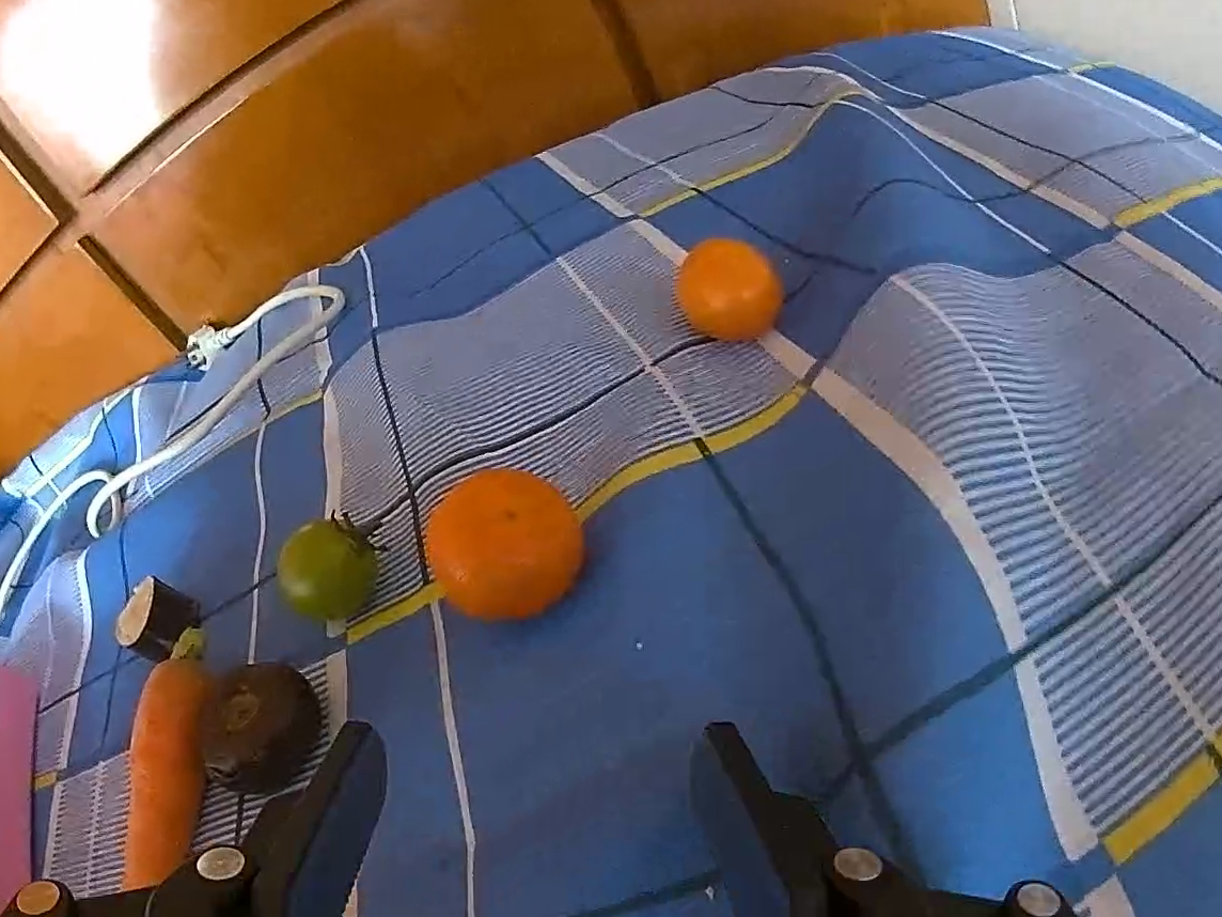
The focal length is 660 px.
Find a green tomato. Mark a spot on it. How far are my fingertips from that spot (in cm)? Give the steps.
Where the fingertips would meet: pixel (542, 738), depth: about 12.9 cm
Green tomato: pixel (328, 566), depth: about 19.6 cm
Ahead = object depth - fingertip depth = 19.6 - 12.9 = 6.7 cm
Right of the fingertips: about -6.5 cm
Down from the fingertips: about -3.3 cm
Distance = sqrt(ahead^2 + right^2 + down^2) = sqrt(6.7^2 + (-6.5)^2 + (-3.3)^2) = 9.9 cm
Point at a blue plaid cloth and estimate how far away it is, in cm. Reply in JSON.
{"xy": [926, 615], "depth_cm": 10.8}
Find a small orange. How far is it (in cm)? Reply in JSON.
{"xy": [729, 289], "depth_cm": 19.1}
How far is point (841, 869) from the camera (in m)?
0.071
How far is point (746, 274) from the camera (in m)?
0.188
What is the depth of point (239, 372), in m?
0.353
